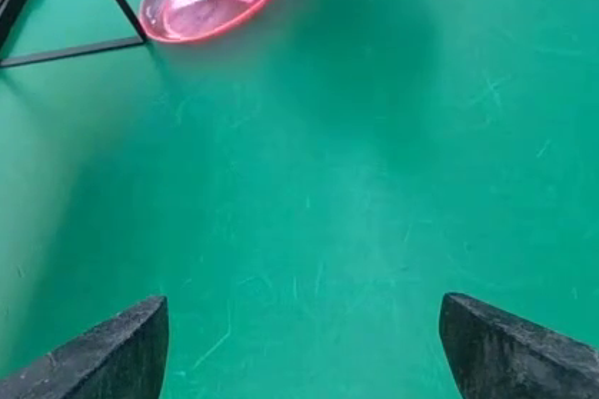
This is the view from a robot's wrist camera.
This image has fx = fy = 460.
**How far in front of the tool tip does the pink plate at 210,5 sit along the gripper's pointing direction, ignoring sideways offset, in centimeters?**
Approximately 38.0 cm

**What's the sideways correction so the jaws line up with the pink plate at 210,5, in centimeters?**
6.1 cm left

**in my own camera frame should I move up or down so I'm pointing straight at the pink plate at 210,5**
Up

